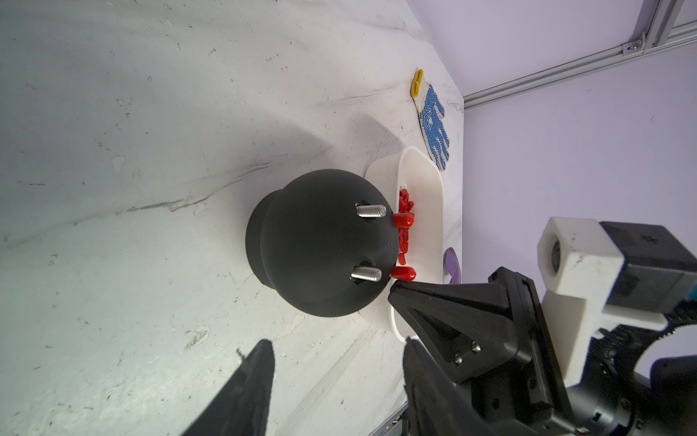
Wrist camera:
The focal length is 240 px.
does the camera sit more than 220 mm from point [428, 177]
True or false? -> true
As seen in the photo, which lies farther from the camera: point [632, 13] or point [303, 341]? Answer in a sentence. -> In terms of distance to the camera, between point [632, 13] and point [303, 341] the larger belongs to point [632, 13].
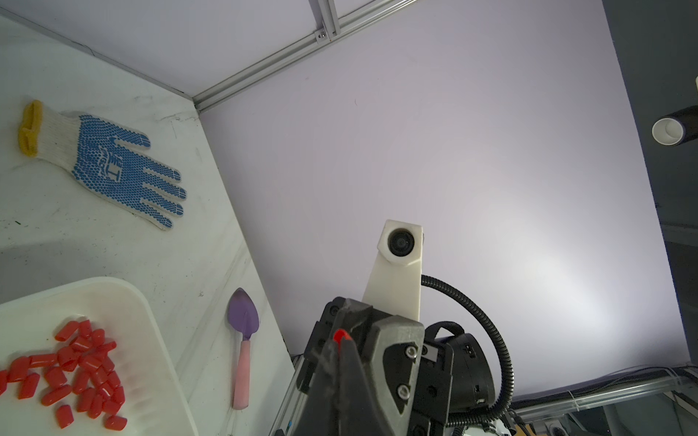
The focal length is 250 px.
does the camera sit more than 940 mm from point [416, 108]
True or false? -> false
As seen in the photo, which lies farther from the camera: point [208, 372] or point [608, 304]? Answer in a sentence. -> In terms of distance to the camera, between point [208, 372] and point [608, 304] the larger belongs to point [608, 304].
